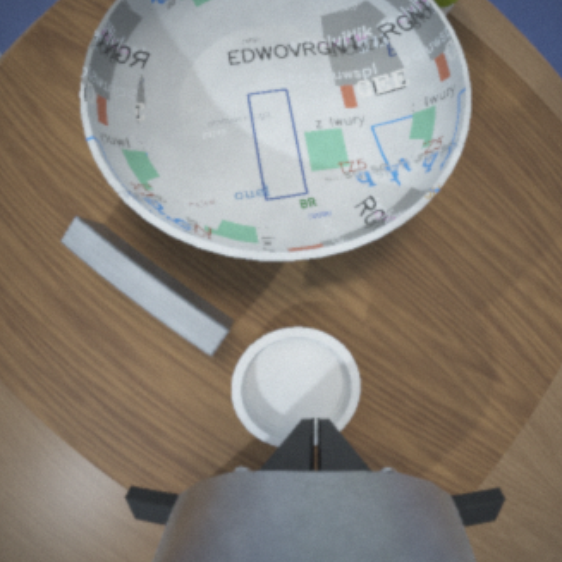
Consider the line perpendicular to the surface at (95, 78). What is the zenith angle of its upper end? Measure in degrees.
82

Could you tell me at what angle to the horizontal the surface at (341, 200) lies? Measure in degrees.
37

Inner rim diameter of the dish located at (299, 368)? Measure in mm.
50

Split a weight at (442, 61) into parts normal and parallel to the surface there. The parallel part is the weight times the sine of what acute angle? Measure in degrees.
78

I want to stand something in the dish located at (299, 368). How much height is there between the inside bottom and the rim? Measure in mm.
9

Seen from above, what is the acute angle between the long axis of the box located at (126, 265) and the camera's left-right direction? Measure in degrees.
35

